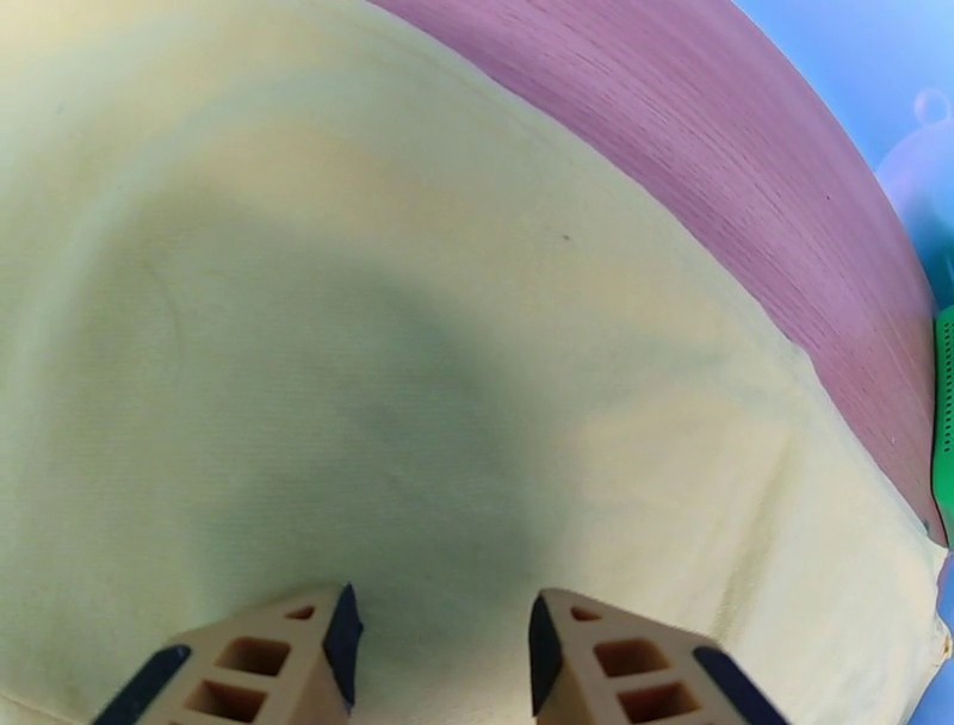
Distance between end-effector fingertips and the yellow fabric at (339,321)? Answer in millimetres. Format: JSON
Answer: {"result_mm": 65}
